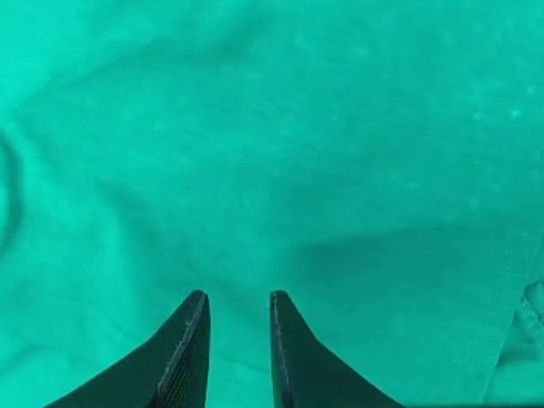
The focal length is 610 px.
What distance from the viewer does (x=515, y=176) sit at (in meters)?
0.153

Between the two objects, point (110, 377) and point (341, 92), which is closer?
point (110, 377)

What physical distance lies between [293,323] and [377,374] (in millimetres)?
73

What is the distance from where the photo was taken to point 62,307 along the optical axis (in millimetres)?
214

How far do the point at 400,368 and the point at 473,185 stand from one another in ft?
0.195

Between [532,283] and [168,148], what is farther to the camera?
[168,148]

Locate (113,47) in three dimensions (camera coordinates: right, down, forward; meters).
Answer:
(-0.045, -0.044, 0.173)

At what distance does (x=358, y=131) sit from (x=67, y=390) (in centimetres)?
14.6

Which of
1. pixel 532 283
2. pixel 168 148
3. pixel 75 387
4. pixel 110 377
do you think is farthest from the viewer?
pixel 75 387

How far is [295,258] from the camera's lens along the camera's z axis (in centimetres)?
18.0

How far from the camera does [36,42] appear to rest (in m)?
0.179

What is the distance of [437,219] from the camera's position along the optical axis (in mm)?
162

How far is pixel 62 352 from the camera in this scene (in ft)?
0.719

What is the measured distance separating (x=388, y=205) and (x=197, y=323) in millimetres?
65

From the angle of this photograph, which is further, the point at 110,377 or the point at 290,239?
the point at 290,239

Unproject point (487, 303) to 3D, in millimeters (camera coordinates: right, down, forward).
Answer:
(58, 27, 163)

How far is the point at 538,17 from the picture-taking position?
5.62 inches

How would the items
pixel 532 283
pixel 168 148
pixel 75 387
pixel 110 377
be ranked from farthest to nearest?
pixel 75 387 → pixel 168 148 → pixel 532 283 → pixel 110 377

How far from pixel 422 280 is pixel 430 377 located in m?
0.031

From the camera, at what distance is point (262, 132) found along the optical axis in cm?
17.1

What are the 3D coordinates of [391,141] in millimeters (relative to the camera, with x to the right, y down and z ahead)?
(31, -16, 160)

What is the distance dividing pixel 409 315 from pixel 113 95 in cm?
10.7

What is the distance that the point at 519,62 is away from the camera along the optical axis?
0.146 m
